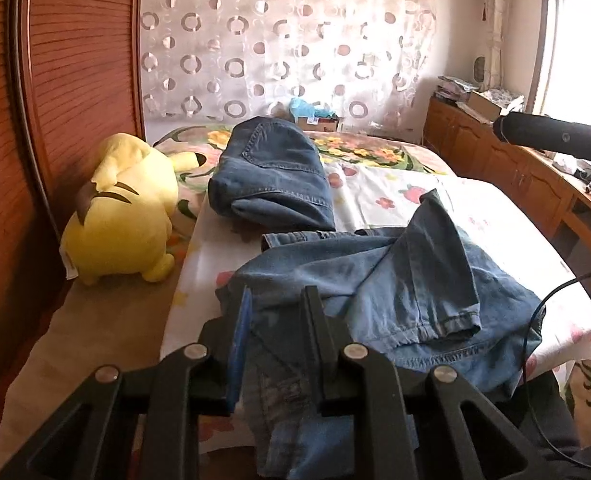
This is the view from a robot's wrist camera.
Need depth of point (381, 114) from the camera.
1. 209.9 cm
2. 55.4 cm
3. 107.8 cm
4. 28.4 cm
1.
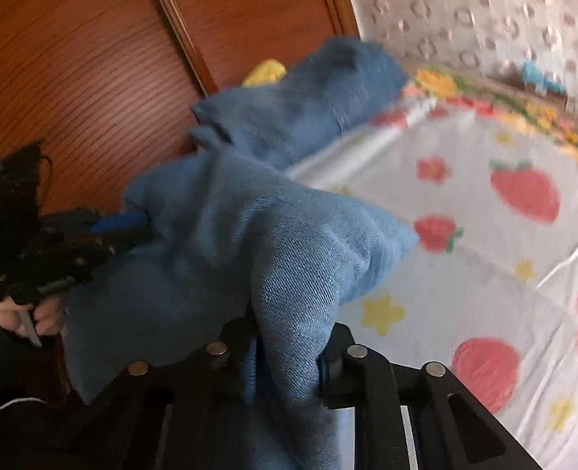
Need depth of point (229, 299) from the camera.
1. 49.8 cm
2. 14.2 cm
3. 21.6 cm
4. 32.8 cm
2.
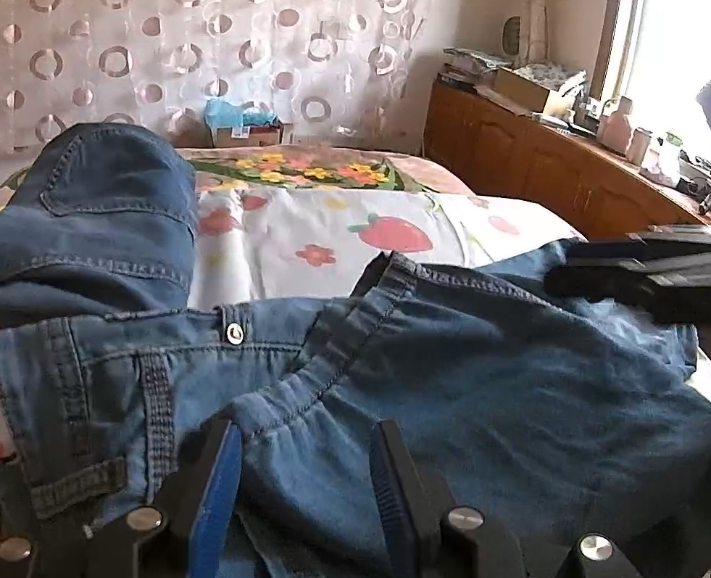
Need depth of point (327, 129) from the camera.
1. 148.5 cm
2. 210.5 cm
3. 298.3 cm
2.
